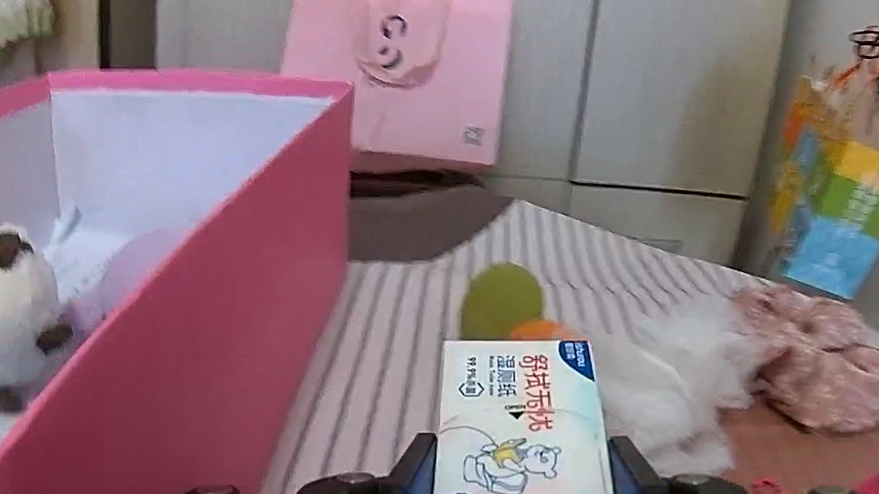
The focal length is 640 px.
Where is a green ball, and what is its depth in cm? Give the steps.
Location: (503, 300)
Edges: (463, 300), (543, 300)
Apparent size = 543 - 463 = 80 px
True size ≈ 3.7 cm
Distance from the camera = focal length × true size / apparent size = 640 × 3.7 / 80 = 29.6 cm
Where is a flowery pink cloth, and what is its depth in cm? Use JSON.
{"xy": [822, 372], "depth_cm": 27.9}
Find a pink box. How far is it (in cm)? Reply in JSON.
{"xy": [175, 400], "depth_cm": 13.0}
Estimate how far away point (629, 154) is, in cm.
105.4
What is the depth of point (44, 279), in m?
0.208
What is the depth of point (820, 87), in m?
0.760
